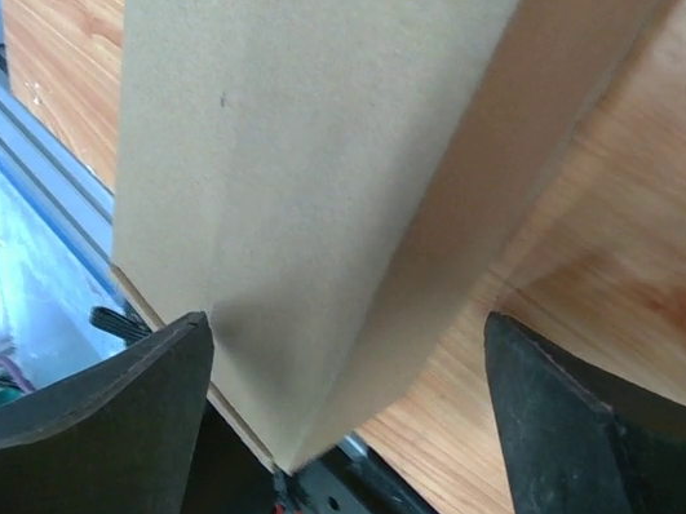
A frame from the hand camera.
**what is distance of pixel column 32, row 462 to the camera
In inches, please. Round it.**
3

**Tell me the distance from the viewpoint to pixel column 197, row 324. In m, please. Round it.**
0.14

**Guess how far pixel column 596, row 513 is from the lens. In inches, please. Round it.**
3

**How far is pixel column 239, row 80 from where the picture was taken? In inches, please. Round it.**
5

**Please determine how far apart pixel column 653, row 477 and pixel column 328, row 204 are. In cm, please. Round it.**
7

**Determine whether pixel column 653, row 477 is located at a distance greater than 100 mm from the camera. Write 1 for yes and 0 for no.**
0

